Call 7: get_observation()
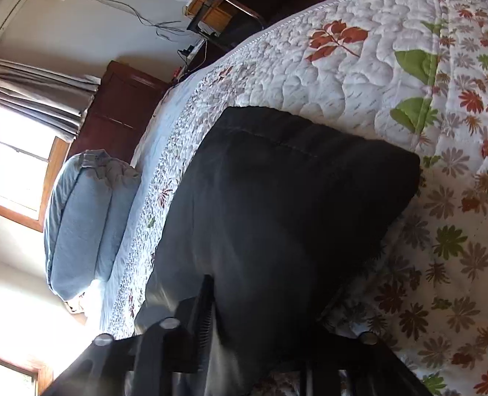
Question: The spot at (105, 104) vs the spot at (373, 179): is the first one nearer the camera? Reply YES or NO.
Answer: NO

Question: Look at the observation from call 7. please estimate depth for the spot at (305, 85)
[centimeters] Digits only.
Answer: 15.4

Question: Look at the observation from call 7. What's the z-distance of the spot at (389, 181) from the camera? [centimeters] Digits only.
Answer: 7.8

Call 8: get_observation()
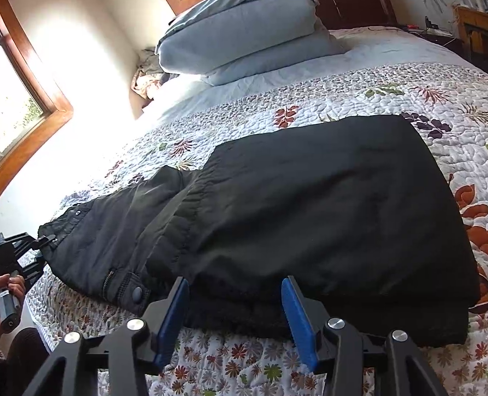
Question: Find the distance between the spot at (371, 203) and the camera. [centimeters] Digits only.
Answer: 12.7

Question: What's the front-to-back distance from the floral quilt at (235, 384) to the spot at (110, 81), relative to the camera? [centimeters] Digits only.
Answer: 138.4

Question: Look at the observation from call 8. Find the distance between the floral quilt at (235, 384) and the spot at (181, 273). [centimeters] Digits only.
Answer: 9.9

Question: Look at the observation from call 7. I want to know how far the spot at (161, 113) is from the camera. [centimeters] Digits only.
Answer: 111.8

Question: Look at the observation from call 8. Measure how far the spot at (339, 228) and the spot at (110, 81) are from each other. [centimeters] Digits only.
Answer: 211.4

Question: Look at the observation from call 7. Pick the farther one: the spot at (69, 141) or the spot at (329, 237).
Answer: spot at (69, 141)

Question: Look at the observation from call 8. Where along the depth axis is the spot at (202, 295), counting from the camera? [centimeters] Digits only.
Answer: 15.3

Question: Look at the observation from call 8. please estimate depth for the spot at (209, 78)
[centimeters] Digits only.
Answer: 94.1

